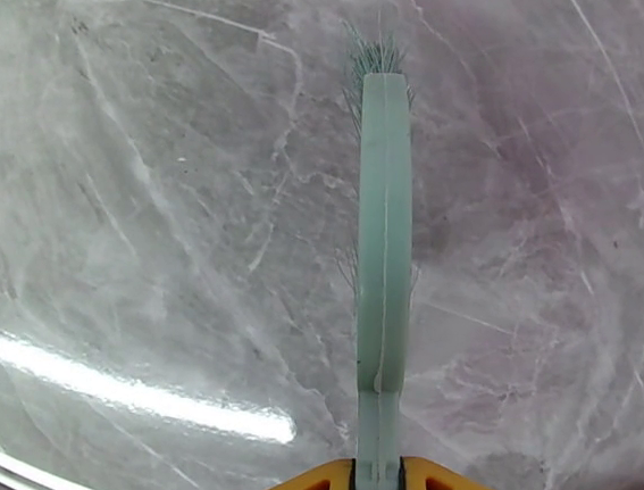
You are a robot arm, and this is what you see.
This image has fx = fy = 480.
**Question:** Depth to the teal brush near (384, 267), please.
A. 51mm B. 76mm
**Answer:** B

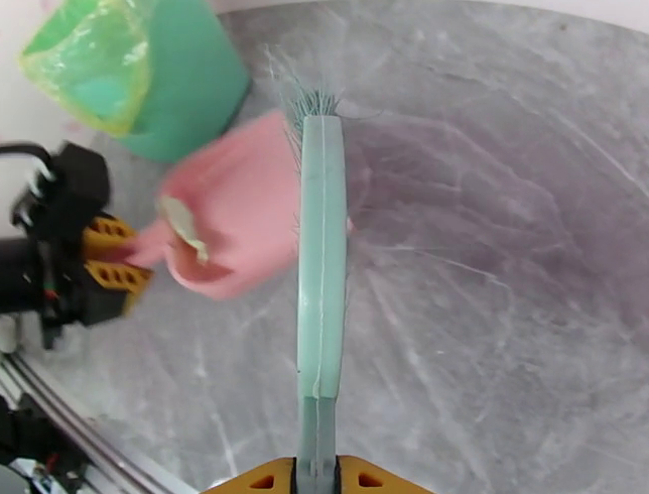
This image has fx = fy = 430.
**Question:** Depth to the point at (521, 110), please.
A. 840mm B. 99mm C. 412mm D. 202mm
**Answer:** C

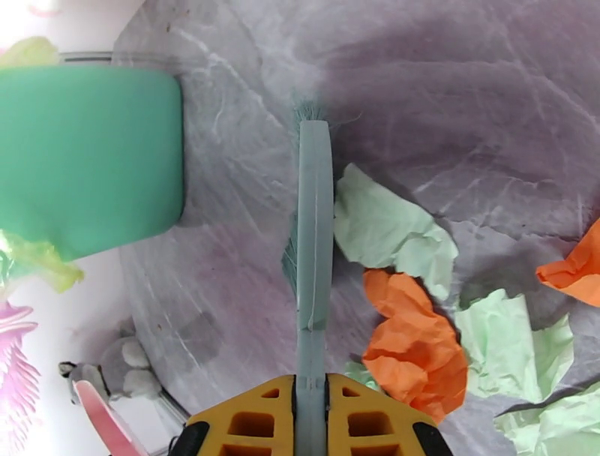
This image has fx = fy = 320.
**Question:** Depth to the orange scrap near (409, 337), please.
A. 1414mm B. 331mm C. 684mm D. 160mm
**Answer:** D

